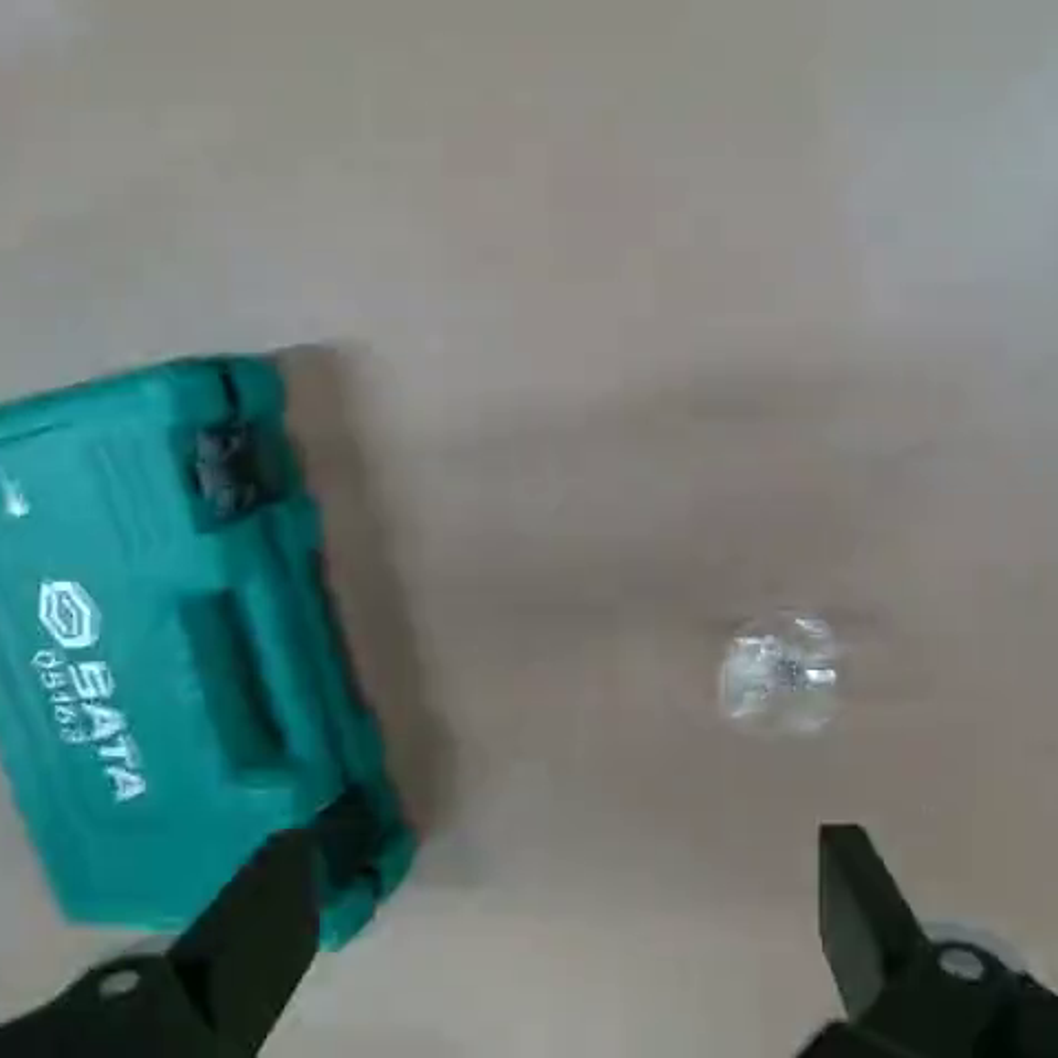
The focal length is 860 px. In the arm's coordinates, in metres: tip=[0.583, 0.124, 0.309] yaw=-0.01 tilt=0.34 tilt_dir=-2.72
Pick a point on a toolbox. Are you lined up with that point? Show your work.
Toolbox: at (117, 530)
Going straight down, the gripper lands at: (787, 496)
Gap right in the picture ≈ -0.350 m
Gap up in the picture ≈ -0.021 m
Picture right, in the arm's axes = (cos(yaw), sin(yaw)) = (cos(-0.01), sin(-0.01)) = (1.000, -0.010)
Picture up, in the arm's axes = (-sin(yaw), cos(yaw)) = (0.010, 1.000)
Move = gap right · picture right + gap up · picture up = -0.350 · (1.000, -0.010) + (-0.021) · (0.010, 1.000) = (-0.350, -0.018) m
Target = tip + move = (0.583, 0.124) + (-0.350, -0.018) = (0.233, 0.106) m
Length of the move = √((-0.350)² + (-0.018)²) = 0.350 m
Lined up (within 0.02 m)? 0.350 ≥ 0.02, so no
